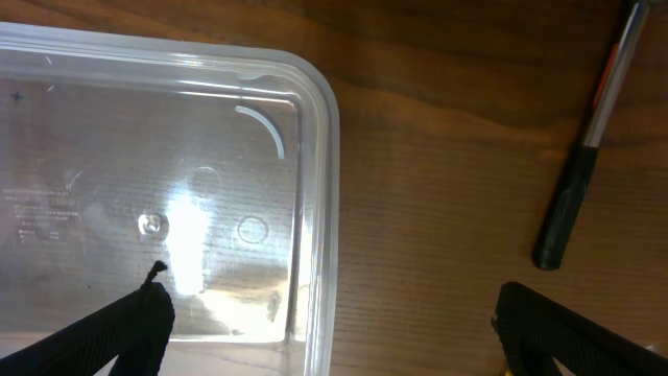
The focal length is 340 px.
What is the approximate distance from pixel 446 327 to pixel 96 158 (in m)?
0.247

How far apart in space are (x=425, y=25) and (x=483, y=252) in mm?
147

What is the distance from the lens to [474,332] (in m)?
0.239

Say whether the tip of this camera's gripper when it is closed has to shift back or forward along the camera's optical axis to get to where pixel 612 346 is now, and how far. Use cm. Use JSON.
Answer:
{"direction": "back", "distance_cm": 3.1}

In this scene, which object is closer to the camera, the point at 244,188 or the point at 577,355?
the point at 577,355

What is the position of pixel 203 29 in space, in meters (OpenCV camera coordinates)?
(-0.069, -0.084, 0.181)

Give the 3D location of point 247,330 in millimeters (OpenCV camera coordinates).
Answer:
(-55, 96, 226)

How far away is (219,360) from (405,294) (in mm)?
134

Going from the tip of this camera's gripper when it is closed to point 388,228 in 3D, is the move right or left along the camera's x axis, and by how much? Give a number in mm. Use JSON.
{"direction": "right", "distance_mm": 37}

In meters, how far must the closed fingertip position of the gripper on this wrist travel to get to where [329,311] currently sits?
0.141

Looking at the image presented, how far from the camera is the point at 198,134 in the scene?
19.3cm

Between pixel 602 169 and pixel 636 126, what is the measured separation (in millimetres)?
32

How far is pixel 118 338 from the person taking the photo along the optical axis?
72 mm

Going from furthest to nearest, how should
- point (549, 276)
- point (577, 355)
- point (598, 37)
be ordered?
point (549, 276), point (598, 37), point (577, 355)

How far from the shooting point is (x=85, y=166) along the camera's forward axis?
193 millimetres

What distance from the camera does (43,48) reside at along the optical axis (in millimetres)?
177

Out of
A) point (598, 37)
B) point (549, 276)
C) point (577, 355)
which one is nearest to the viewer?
point (577, 355)

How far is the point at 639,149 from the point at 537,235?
0.082 meters

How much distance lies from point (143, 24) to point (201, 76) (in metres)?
0.039

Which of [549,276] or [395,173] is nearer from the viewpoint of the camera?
[395,173]

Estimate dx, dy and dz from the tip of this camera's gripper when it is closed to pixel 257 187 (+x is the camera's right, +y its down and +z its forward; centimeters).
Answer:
(-4.4, -3.4, 10.8)

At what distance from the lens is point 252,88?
0.622 ft

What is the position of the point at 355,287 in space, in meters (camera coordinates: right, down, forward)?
(0.016, 0.067, 0.224)

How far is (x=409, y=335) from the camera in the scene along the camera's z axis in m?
0.235

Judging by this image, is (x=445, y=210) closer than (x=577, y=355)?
No

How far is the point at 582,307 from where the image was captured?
0.240 metres

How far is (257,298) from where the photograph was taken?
0.723 ft
